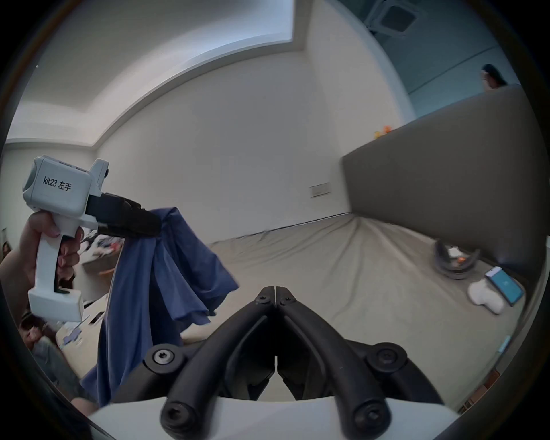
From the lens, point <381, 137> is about 64.2 cm away.
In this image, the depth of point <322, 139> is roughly 129.2 cm.
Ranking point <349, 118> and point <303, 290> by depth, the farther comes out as point <349, 118>.
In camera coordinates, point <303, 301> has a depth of 43.6 cm.
